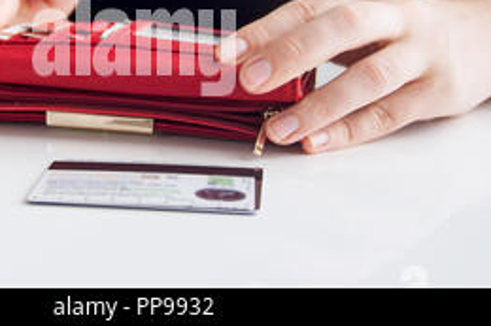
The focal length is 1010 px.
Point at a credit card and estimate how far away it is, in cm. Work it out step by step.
Position in the image: (150, 187)
Edges: (36, 183), (259, 189)
Span in the image = sqrt((259 - 36)**2 + (189 - 183)**2) = 223 px
Actual span ~ 8.4 cm
Distance = focal length * actual span / span in the image = 1010 * 8.4 / 223 = 38.0 cm
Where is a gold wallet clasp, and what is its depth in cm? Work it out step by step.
Position in the image: (101, 123)
Edges: (46, 117), (153, 127)
Span in the image = sqrt((153 - 46)**2 + (127 - 117)**2) = 107 px
Actual span ~ 4.6 cm
Distance = focal length * actual span / span in the image = 1010 * 4.6 / 107 = 43.4 cm
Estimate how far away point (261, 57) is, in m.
0.403
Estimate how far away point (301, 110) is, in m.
0.413
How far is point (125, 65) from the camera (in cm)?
42.1
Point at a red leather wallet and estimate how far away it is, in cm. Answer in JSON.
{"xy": [95, 81], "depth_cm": 42.9}
